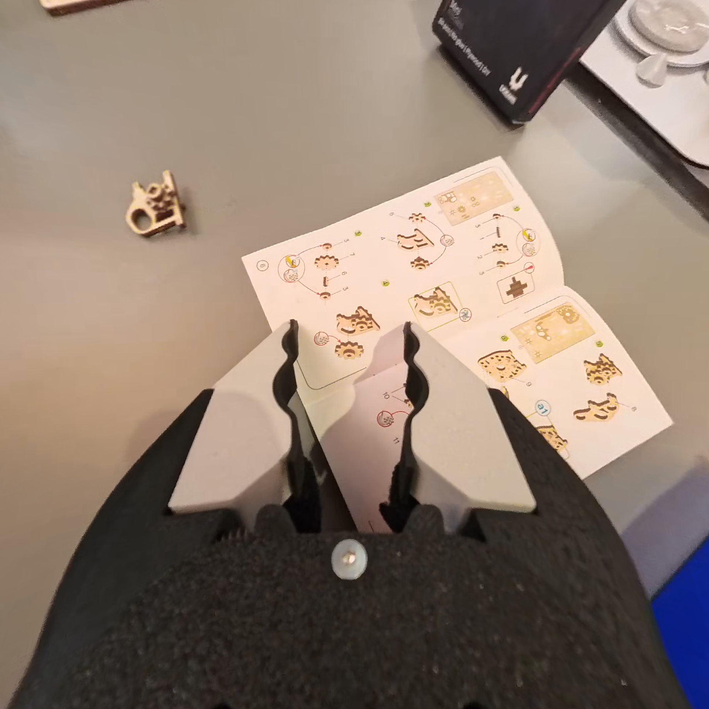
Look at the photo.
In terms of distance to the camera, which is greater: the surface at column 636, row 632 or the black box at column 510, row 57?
The black box at column 510, row 57
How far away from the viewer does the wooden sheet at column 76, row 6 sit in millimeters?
196 mm
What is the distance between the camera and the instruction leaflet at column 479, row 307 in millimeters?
166 mm
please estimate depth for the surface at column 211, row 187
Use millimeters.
173 mm
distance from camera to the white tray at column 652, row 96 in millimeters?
217 mm
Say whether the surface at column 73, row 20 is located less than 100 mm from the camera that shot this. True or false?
False
